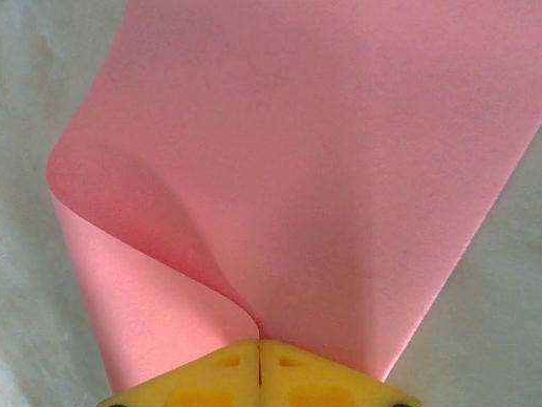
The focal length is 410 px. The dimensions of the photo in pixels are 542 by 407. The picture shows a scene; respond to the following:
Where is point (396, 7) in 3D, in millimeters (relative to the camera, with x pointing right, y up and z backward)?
(22, 35, -74)

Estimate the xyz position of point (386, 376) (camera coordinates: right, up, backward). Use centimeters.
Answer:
(2.2, -3.3, -8.0)

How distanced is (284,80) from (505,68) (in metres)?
0.039

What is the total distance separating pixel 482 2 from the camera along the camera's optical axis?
67 mm

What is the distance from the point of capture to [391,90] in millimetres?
75

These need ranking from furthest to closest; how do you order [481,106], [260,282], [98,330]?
[98,330] > [260,282] > [481,106]

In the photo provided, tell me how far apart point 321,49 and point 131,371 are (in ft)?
0.321

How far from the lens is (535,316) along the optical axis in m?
0.067

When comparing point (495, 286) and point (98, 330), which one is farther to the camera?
point (98, 330)

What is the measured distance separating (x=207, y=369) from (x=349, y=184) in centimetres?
4.4

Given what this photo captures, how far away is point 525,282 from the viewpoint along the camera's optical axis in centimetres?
6.8

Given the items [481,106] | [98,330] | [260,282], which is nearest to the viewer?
[481,106]

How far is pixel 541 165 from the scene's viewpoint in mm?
65

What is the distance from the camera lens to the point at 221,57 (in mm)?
92

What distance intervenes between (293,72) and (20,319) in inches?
5.36

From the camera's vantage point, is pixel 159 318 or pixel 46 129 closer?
pixel 159 318

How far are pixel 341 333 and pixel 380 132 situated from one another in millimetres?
40

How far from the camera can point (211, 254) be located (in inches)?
3.83

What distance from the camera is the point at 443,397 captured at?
0.076 metres

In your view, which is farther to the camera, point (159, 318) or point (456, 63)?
point (159, 318)

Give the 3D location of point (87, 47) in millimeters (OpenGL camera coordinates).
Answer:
(-53, 45, -117)

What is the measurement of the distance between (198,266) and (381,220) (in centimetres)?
4.6

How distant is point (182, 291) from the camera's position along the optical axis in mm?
102
